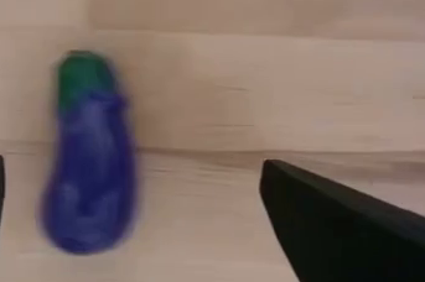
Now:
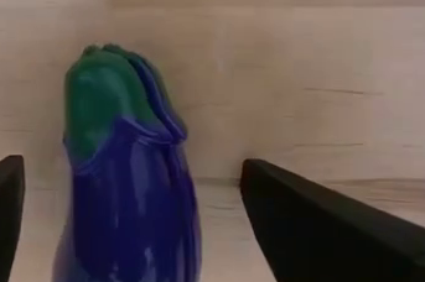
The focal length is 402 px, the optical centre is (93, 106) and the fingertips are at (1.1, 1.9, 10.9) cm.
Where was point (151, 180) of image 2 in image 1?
[105, 130]
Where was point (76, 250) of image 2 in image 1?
[62, 176]
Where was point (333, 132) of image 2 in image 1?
[233, 117]
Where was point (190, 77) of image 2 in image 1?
[139, 75]
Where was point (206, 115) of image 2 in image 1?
[151, 102]
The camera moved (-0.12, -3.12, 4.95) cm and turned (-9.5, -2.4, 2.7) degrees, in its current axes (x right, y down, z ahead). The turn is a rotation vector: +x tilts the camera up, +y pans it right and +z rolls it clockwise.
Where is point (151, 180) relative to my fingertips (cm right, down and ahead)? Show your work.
In image 1: (105, 130)
Lens distortion: small
Corrected for the turn = (105, 130) rotated by (9.5, 2.4, -2.7) degrees = (122, 62)
Parallax in y = 62 - 180 = -118 px
Pixels from centre = 62 - 106 = -44 px
Depth = (focal length · move down - pixels from centre · move ahead) / parallax = (402 · (-3.12) - (-44) · 4.95) / (-118) = (-1254.24 - (-217.8)) / (-118) = -1036.44 / (-118) = 8.8 cm
Right of the camera = (x - centre x) · depth / focal length = (151 - 93) · 8.8 / 402 = 1.3 cm
Down from the camera = (y - centre y) · depth / focal length = (180 - 106) · 8.8 / 402 = 1.6 cm
From the fingertips = (right, down, depth) - fingertips = (1.3, 1.6, 8.8) - (1.1, 1.9, 10.9) = (0.2, -0.3, -2.1) cm
If I closed now, would that point be between the fingertips? yes
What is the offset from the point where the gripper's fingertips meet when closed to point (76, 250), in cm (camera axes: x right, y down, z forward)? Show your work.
In image 1: (62, 176)
Lens distortion: small
Corrected for the turn = (62, 176) rotated by (9.5, 2.4, -2.7) degrees = (81, 110)
Parallax in y = 110 - 250 = -140 px
Pixels from centre = 110 - 106 = 4 px
Depth = (focal length · move down - pixels from centre · move ahead) / parallax = (402 · (-3.12) - 4 · 4.95) / (-140) = (-1254.24 - 19.8) / (-140) = -1274.04 / (-140) = 9.1 cm
Right of the camera = (x - centre x) · depth / focal length = (76 - 93) · 9.1 / 402 = -0.4 cm
Down from the camera = (y - centre y) · depth / focal length = (250 - 106) · 9.1 / 402 = 3.3 cm
From the fingertips = (right, down, depth) - fingertips = (-0.4, 3.3, 9.1) - (1.1, 1.9, 10.9) = (-1.5, 1.4, -1.8) cm
If I closed now, would that point be between the fingertips? yes
